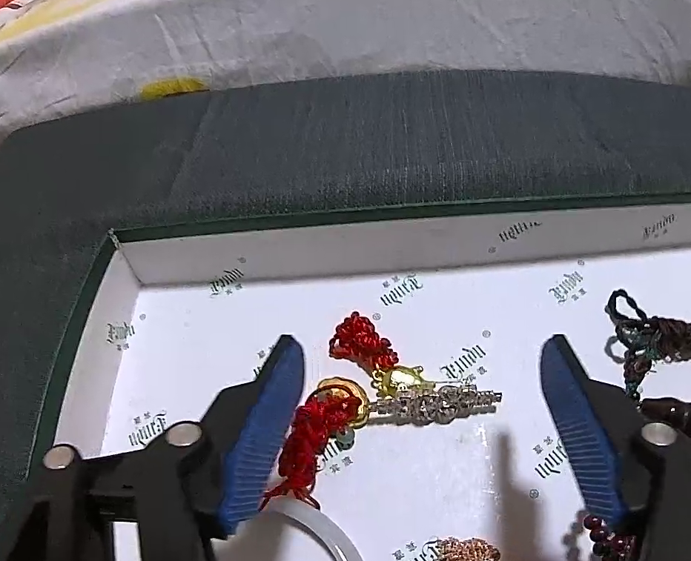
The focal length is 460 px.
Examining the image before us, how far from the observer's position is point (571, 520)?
12.2 cm

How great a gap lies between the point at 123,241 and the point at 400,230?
12.2 cm

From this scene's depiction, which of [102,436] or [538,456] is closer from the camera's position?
[538,456]

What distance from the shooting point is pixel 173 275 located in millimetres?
200

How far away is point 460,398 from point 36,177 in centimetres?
35.9

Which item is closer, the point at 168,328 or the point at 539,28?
the point at 168,328

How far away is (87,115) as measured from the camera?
38.6 centimetres

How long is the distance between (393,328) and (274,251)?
5.8 centimetres

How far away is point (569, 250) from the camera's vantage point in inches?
7.29

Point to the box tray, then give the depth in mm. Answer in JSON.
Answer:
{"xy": [424, 238], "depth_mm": 182}

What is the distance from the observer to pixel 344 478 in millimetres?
144

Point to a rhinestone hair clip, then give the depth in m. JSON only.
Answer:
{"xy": [442, 405], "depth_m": 0.156}

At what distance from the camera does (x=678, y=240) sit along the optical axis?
17.9cm

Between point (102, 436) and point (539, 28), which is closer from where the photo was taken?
point (102, 436)

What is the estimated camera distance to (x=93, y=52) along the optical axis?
1.256ft

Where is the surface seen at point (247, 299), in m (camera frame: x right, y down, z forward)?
(-0.043, 0.008, 0.195)

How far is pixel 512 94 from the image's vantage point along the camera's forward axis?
1.038 feet

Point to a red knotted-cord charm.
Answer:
[361,342]

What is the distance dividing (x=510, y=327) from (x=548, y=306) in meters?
0.020

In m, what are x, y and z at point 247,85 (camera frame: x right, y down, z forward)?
(-0.094, -0.173, 0.383)
